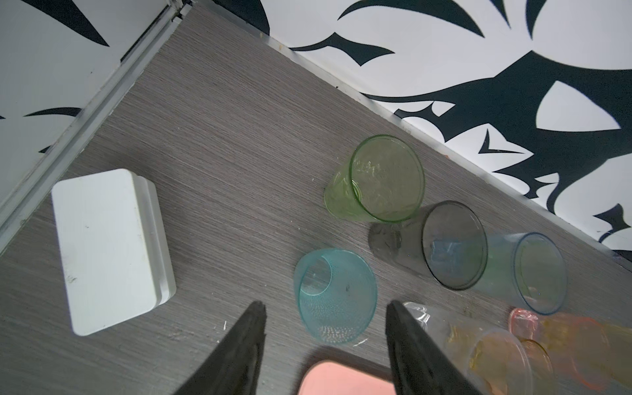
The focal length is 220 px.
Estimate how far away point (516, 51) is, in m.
0.274
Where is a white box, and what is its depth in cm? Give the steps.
Position in the image: (108, 220)
Edges: (96, 173), (126, 319)
Size in the image = √((126 − 96)² + (319 − 173)²) = 149 px
Physical size ≈ 13.9 cm
Depth = focal length × physical size / size in the image = 220 × 13.9 / 149 = 20.5 cm
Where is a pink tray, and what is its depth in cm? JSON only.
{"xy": [330, 379], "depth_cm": 29.6}
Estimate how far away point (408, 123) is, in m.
0.438
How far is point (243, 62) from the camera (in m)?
0.346
